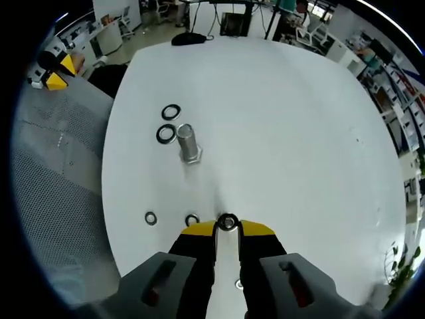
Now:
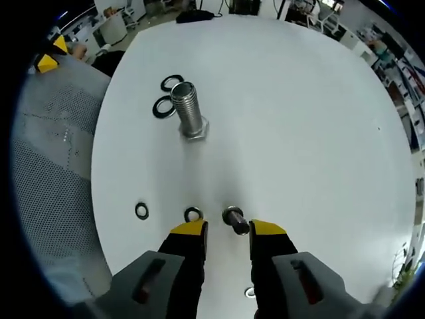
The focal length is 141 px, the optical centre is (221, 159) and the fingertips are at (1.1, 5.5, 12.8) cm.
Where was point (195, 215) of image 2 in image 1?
[193, 220]
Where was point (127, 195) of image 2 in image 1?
[137, 205]
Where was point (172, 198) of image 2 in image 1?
[174, 208]
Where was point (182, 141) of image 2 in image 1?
[182, 164]
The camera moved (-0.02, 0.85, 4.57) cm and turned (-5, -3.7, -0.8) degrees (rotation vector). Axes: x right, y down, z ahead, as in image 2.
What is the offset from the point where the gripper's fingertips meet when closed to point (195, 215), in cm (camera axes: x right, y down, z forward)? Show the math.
In image 1: (193, 220)
Lens distortion: too large to triangulate
Depth ≈ 13.1 cm
Right of the camera ≈ -2.7 cm
Down from the camera ≈ 5.5 cm
Offset = (right, down, depth) - fingertips = (-2.7, 5.5, 13.1) - (1.1, 5.5, 12.8) = (-3.8, 0.0, 0.3) cm
If I closed now, would that point be between the fingertips? maybe
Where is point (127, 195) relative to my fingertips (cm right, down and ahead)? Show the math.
In image 1: (137, 205)
Lens distortion: large, but it has little effect on this depth
With the camera's turn undone = (137, 205) rotated by (5, 3.7, 0.8) degrees = (150, 189)
Parallax in x = 150 - 127 = 23 px
Pixels from centre = 150 - 221 = -71 px
Depth = (focal length × move right - pixels from centre × move ahead) / parallax = (141 × (-0.02) - (-71) × 4.57) / 23 = (-2.82 - (-324.47)) / 23 = 321.65 / 23 = 14.0 cm
Right of the camera ≈ -11.5 cm
Down from the camera ≈ 4.4 cm
Offset = (right, down, depth) - fingertips = (-11.5, 4.4, 14.0) - (1.1, 5.5, 12.8) = (-12.6, -1.1, 1.2) cm
If I closed now, would that point be between the fingertips? no
